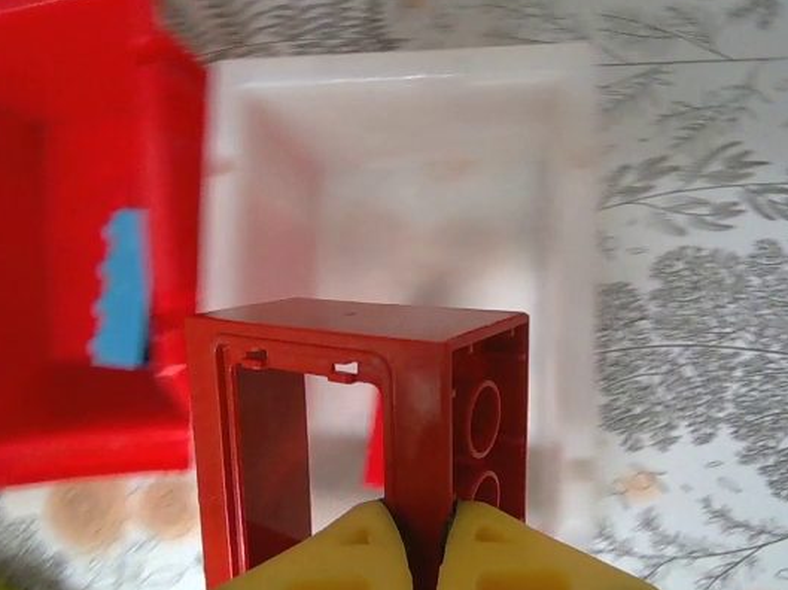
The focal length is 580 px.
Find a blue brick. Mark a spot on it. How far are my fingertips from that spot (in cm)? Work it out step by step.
Where the fingertips would meet: at (422, 537), depth ≈ 9.3 cm
Blue brick: at (121, 294), depth ≈ 23.5 cm
Forward = object depth − fingertip depth = 23.5 − 9.3 = 14.2 cm
Right of the fingertips ≈ -12.0 cm
Down from the fingertips ≈ -4.4 cm
Straight-line distance = √(forward² + right² + down²) = √(14.2² + (-12.0)² + (-4.4)²) = 19.1 cm
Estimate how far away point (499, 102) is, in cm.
18.0
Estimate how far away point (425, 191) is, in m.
0.253
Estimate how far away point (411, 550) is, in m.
0.075
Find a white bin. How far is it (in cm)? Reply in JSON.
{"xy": [572, 257], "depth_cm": 16.7}
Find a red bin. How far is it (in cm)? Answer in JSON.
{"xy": [24, 405], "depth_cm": 24.8}
